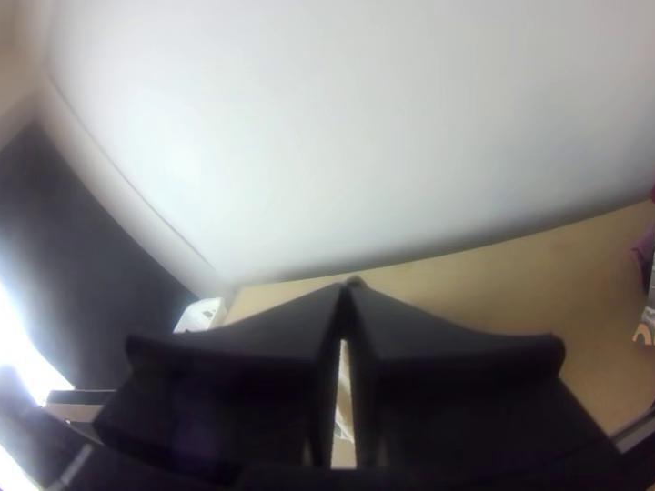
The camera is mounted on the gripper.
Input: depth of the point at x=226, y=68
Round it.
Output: 55 cm
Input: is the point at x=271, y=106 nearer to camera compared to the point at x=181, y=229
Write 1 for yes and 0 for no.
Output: 1
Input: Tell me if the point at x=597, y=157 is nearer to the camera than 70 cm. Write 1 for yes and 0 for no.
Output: 1
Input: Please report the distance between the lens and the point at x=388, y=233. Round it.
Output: 74 cm
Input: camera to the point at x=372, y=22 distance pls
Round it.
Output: 39 cm
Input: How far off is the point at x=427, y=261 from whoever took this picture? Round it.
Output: 59 cm
